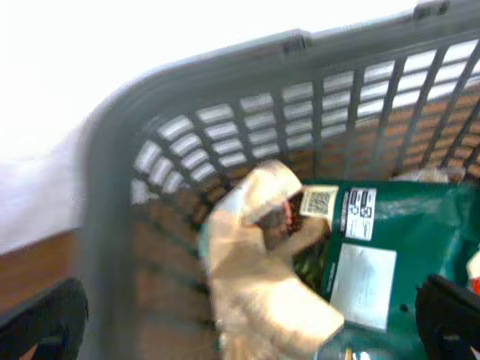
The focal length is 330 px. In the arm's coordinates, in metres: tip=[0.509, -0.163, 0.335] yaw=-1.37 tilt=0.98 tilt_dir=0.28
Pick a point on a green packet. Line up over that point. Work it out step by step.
Green packet: at (406, 226)
Going straight down, the gripper lands at: (285, 336)
Error right in the picture ≈ 0.099 m
Error up in the picture ≈ 0.079 m
Picture right, in the arm's axes = (cos(yaw), sin(yaw)) = (cos(-1.37), sin(-1.37)) = (0.199, -0.980)
Picture up, in the arm's axes = (-sin(yaw), cos(yaw)) = (0.980, 0.199)
Move = error right × picture right + error up × picture up = 0.099 × (0.199, -0.980) + 0.079 × (0.980, 0.199) = (0.097, -0.081) m
Goal = tip + move = (0.509, -0.163) + (0.097, -0.081) = (0.606, -0.244) m
Distance to move = √(0.097² + (-0.081)²) = 0.126 m
Lined up already (within 0.02 m)? 0.126 ≥ 0.02, so no
